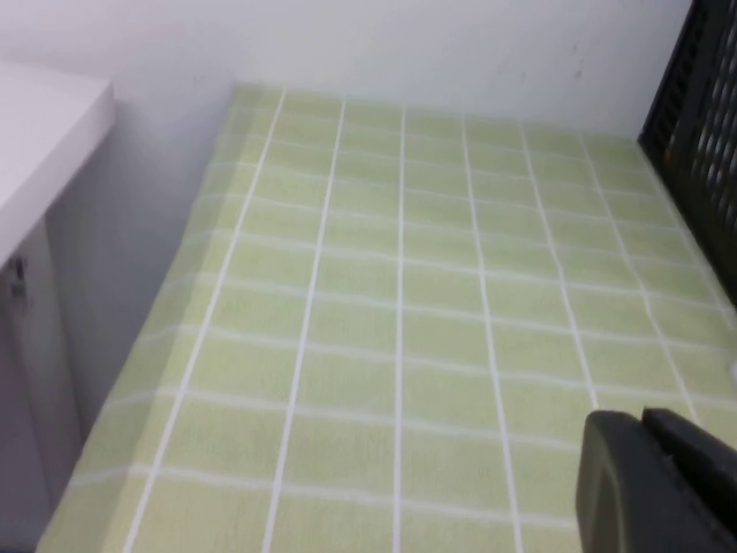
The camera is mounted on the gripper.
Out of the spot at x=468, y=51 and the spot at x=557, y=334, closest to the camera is the spot at x=557, y=334.
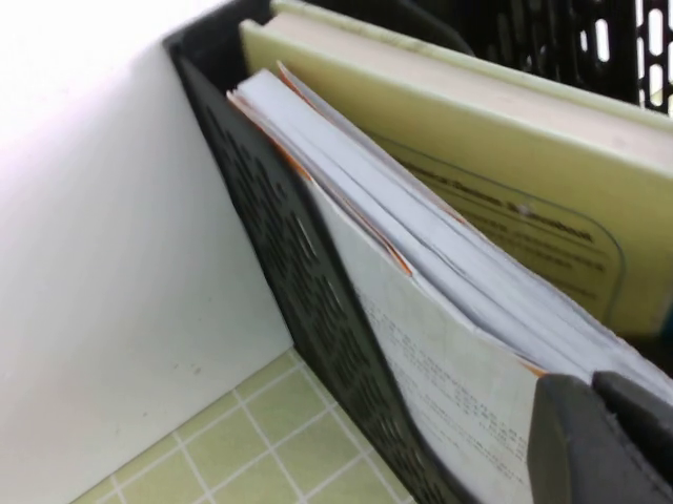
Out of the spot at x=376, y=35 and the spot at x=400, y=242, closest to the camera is the spot at x=400, y=242.
